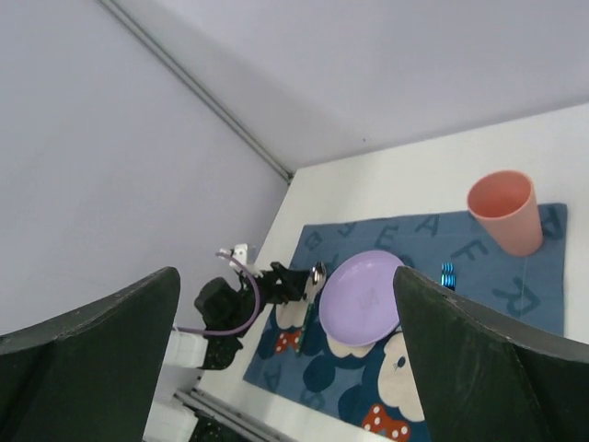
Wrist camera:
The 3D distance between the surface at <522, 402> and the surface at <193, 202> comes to 39 inches.
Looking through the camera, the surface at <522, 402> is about 3 inches away.
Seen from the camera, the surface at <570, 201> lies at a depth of 22 inches.
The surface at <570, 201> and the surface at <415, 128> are 15 inches apart.
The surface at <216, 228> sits 41 inches from the camera.
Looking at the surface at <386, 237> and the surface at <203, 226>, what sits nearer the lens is the surface at <386, 237>.
